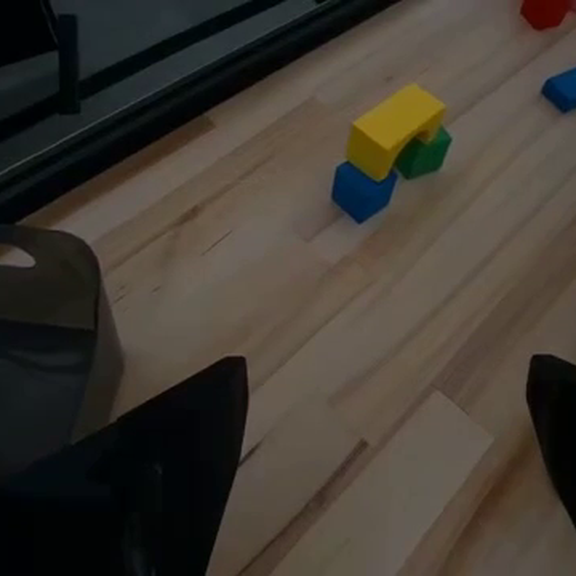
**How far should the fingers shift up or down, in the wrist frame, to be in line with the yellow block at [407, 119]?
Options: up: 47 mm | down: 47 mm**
up: 47 mm

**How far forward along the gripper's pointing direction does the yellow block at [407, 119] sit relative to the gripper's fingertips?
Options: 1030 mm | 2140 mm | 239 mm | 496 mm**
239 mm

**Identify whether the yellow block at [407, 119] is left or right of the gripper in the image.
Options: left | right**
right

